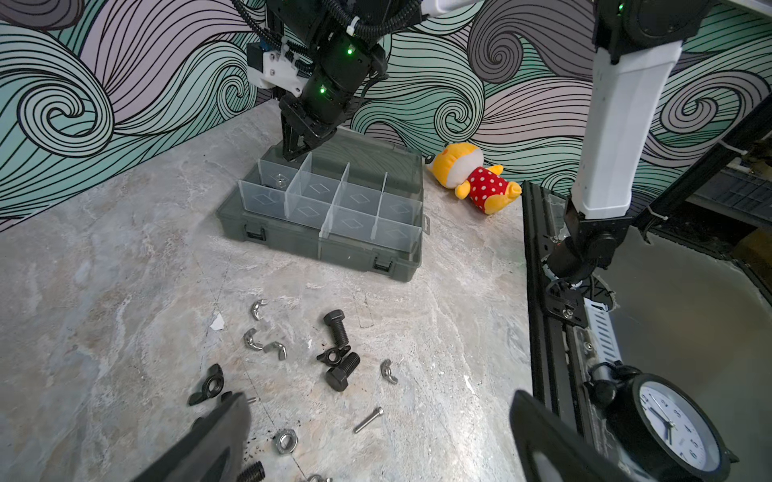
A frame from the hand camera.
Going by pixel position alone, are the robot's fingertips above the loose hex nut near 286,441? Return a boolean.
true
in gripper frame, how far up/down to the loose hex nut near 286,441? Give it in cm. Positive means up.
-19.3
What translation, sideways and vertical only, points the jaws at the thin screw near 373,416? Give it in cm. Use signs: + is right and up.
[-0.9, -20.1]
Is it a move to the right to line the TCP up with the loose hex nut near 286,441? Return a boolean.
false
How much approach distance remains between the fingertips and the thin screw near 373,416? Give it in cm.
12.2
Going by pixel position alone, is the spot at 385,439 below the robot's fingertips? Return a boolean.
true
